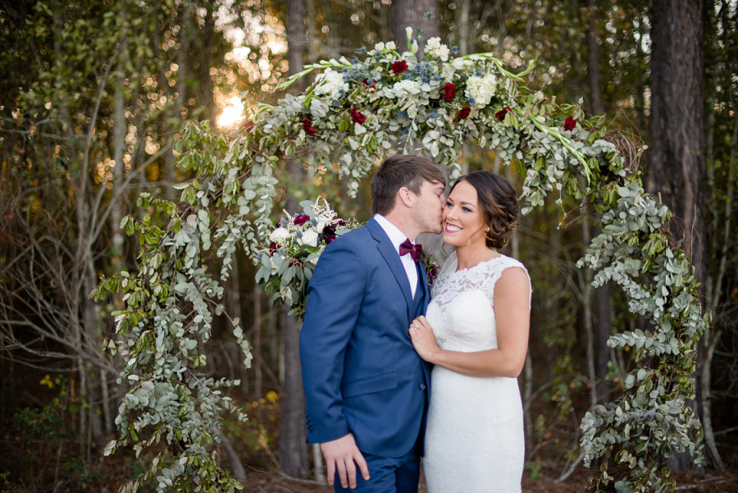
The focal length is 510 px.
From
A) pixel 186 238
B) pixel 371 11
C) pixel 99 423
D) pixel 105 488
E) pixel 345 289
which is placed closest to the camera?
pixel 345 289

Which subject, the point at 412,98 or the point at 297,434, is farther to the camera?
the point at 297,434

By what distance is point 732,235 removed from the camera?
5312mm

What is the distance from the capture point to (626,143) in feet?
9.22

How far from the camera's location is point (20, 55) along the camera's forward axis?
499 cm

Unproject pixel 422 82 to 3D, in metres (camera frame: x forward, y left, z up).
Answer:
(2.79, -0.30, 0.90)

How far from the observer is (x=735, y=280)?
542 centimetres

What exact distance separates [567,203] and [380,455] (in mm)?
5624

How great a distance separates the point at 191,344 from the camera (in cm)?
275

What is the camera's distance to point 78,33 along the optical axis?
471cm

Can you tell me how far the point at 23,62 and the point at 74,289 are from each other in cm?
240

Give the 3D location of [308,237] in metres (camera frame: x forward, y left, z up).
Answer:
(2.51, 0.30, 0.04)

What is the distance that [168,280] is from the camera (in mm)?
2814

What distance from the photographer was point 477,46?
710cm

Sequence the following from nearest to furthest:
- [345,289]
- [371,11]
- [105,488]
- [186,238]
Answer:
[345,289] < [186,238] < [105,488] < [371,11]

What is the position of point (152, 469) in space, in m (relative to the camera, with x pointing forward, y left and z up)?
(2.61, 1.11, -1.14)

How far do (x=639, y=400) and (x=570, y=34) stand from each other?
4.55m

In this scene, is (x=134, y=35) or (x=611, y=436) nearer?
(x=611, y=436)

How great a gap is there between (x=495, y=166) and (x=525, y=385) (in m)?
3.00

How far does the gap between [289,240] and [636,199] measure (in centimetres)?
182

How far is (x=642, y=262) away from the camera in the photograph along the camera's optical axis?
277cm

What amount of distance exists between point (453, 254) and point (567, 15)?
5032 mm

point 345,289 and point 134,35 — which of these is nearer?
point 345,289
